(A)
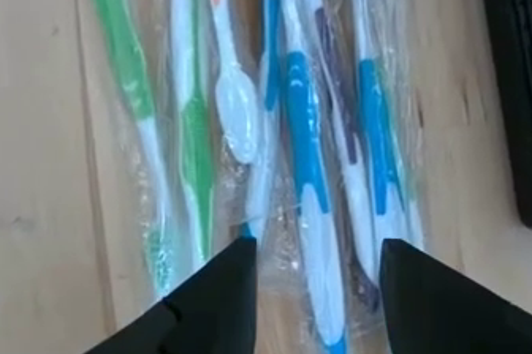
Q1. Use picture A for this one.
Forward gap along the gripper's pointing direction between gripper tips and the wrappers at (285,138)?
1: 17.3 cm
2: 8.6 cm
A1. 2

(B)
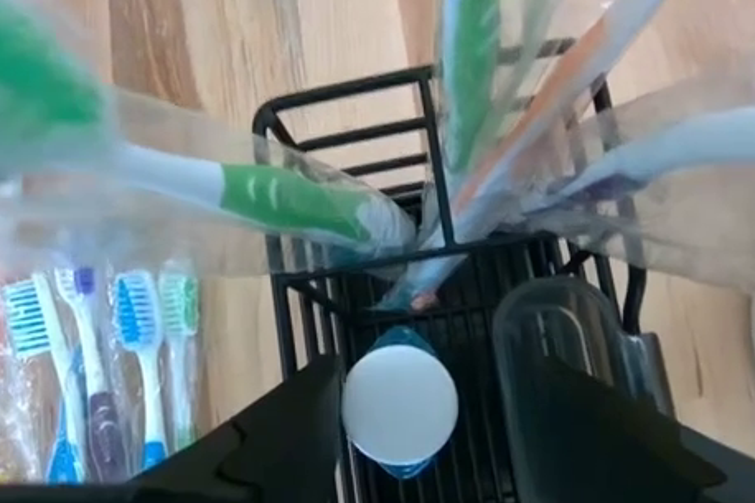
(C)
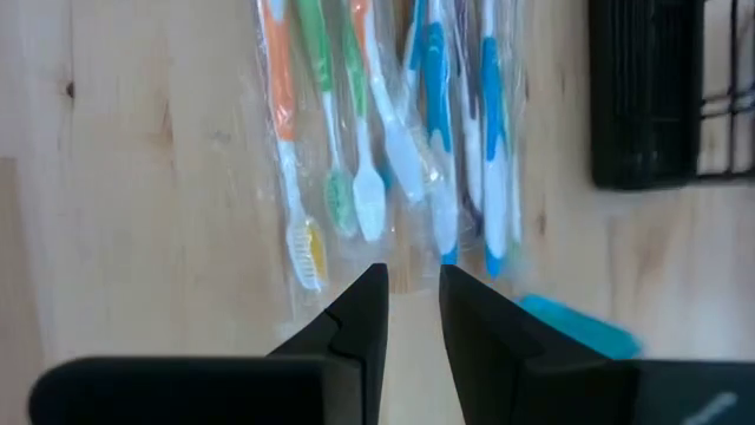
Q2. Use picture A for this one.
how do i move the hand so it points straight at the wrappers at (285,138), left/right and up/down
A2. Left: 0.5 cm, up: 0.0 cm.

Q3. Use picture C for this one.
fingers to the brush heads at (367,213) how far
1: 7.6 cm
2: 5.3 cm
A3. 1

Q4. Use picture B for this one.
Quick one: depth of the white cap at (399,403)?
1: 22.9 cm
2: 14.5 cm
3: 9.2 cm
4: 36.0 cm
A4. 3

